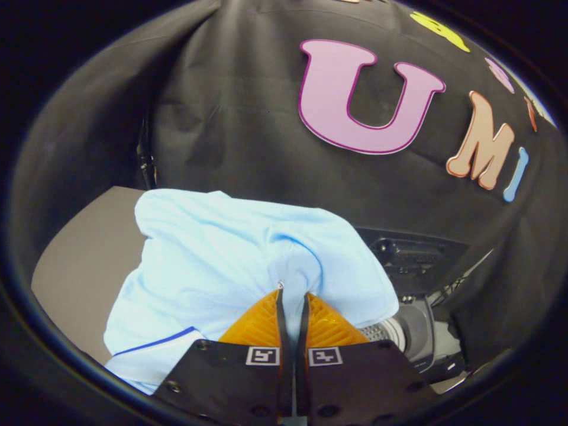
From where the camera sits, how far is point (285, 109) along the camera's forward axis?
36.4 cm

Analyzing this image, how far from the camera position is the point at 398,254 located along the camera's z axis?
0.923 ft

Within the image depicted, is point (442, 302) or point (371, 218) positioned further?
point (442, 302)

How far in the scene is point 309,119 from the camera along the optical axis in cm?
37.1

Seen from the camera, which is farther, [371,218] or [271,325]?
[371,218]

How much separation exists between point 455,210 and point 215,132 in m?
0.776

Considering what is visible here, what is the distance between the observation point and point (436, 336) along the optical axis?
25.3 cm

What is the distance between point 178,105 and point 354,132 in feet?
1.407

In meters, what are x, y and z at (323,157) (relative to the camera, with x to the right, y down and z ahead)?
(0.091, -0.150, 0.427)

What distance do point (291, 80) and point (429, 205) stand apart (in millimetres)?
543

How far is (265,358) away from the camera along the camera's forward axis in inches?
2.30

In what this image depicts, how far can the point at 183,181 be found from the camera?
48.2 cm

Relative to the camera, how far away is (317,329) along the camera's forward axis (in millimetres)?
87

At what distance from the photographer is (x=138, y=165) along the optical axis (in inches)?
14.75

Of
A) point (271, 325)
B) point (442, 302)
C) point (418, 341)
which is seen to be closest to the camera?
point (271, 325)

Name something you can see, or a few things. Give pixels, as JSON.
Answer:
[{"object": "counter", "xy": [87, 261]}, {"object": "pale blue garment", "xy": [223, 254]}]

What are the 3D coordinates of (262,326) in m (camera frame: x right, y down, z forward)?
(-0.014, 0.074, 0.093)

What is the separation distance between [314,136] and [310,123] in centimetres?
3.6
